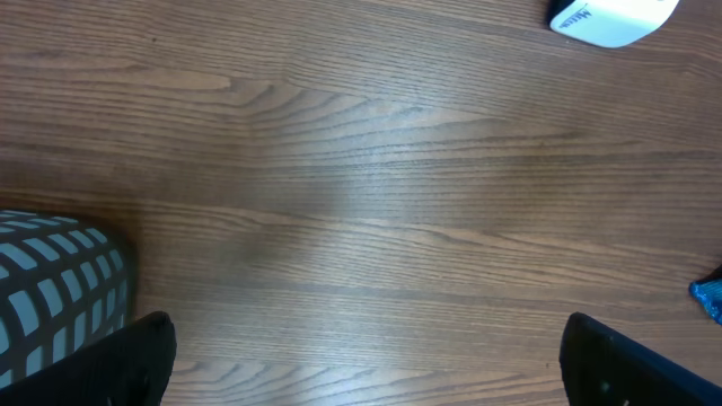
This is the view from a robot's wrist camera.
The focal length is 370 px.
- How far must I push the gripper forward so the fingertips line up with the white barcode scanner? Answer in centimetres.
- Around 31.1 centimeters
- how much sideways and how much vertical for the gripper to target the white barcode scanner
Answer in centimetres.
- Right 23.0 centimeters, up 7.5 centimeters
